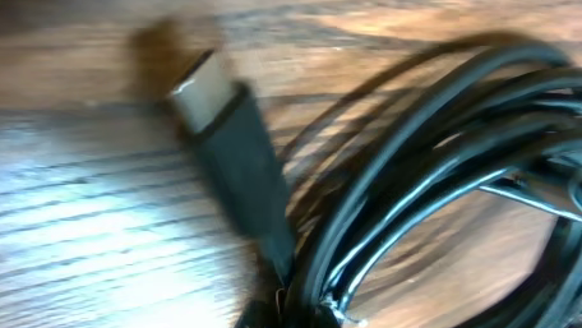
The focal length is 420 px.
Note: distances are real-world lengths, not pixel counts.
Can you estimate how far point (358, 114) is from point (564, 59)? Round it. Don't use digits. six centimetres
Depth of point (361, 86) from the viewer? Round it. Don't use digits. eight centimetres
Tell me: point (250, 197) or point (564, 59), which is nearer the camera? point (250, 197)
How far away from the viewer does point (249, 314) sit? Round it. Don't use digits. eight centimetres
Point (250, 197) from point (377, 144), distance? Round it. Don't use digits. three centimetres
